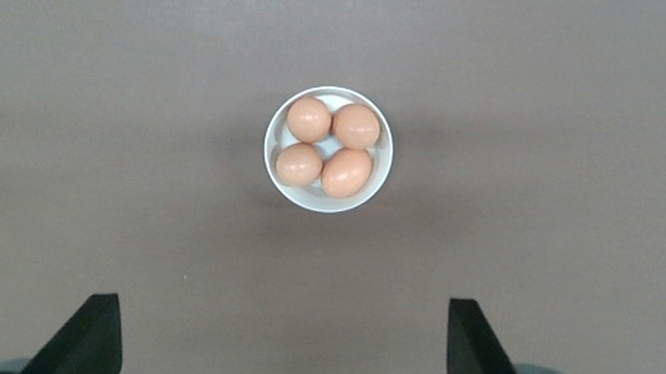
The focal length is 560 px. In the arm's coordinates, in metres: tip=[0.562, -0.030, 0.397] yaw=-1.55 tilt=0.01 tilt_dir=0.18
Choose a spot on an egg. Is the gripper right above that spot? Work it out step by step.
Egg: pixel (345, 173)
Where the gripper would land: (311, 133)
Gap right in the image ≈ 0.031 m
Gap up in the image ≈ -0.039 m
Image right, in the arm's axes = (cos(yaw), sin(yaw)) = (cos(-1.55), sin(-1.55)) = (0.021, -1.000)
Image up, in the arm's axes = (-sin(yaw), cos(yaw)) = (1.000, 0.021)
Move = gap right × image right + gap up × image up = 0.031 × (0.021, -1.000) + (-0.039) × (1.000, 0.021) = (-0.038, -0.032) m
Goal = tip + move = (0.562, -0.030) + (-0.038, -0.032) = (0.524, -0.062) m
Distance to move = √((-0.038)² + (-0.032)²) = 0.050 m
Lined up (within 0.02 m)? 0.050 ≥ 0.02, so no
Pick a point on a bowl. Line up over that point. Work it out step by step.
Bowl: pixel (311, 197)
Where the gripper would land: (311, 133)
Gap right in the image ≈ -0.001 m
Gap up in the image ≈ -0.065 m
Image right, in the arm's axes = (cos(yaw), sin(yaw)) = (cos(-1.55), sin(-1.55)) = (0.021, -1.000)
Image up, in the arm's axes = (-sin(yaw), cos(yaw)) = (1.000, 0.021)
Move = gap right × image right + gap up × image up = -0.001 × (0.021, -1.000) + (-0.065) × (1.000, 0.021) = (-0.065, 0.000) m
Goal = tip + move = (0.562, -0.030) + (-0.065, 0.000) = (0.497, -0.030) m
Distance to move = √((-0.065)² + 0.000²) = 0.065 m
Lined up already (within 0.02 m)? 0.065 ≥ 0.02, so no
